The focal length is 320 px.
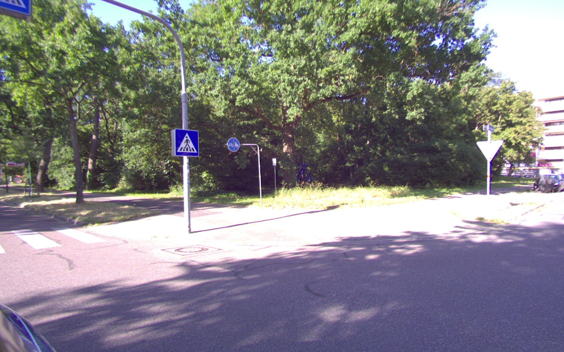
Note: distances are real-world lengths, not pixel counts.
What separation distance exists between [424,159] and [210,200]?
18.2 m

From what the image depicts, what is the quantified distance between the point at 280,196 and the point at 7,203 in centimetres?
1990

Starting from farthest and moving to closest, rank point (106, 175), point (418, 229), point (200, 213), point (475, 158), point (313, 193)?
1. point (106, 175)
2. point (475, 158)
3. point (313, 193)
4. point (200, 213)
5. point (418, 229)

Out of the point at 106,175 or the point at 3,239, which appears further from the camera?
the point at 106,175

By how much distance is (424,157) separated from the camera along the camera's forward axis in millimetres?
26692

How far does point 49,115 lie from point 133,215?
2177cm

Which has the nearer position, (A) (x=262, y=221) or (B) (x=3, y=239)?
(B) (x=3, y=239)

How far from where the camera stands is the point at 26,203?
1988 centimetres

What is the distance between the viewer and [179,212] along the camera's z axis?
1382 centimetres

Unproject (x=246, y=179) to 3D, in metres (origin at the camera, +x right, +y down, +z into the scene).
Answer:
(-2.67, 0.27, 23.41)

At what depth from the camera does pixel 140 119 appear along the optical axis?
2028 centimetres

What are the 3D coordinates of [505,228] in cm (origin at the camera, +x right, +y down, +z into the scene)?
(671, 153, 955)

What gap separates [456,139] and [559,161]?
202ft

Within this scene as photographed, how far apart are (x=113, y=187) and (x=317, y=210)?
29413 millimetres

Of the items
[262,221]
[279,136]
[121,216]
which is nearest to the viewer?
[262,221]

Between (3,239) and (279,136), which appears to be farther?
(279,136)

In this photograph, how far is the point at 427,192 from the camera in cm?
2233

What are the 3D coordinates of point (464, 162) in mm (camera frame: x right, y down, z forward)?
(15105, -1090, 26292)

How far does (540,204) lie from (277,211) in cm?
1230

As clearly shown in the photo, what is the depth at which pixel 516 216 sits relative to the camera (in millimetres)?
11225

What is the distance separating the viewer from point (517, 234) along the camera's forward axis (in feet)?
27.8

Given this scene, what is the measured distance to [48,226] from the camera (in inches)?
433

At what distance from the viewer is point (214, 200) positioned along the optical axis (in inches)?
729
